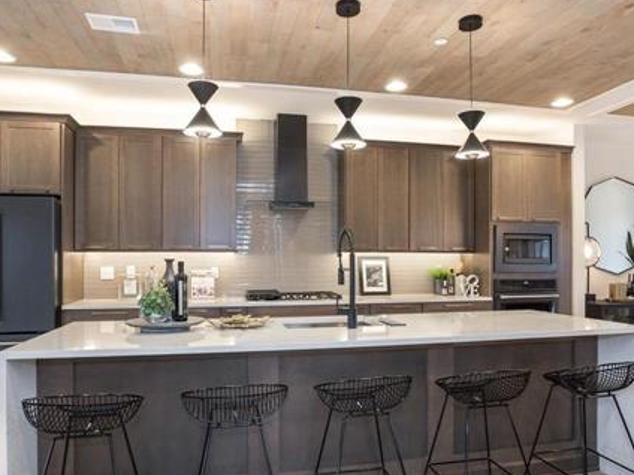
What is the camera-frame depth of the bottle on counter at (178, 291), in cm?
279.7
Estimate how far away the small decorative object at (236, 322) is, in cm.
289.8
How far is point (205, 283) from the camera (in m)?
4.914
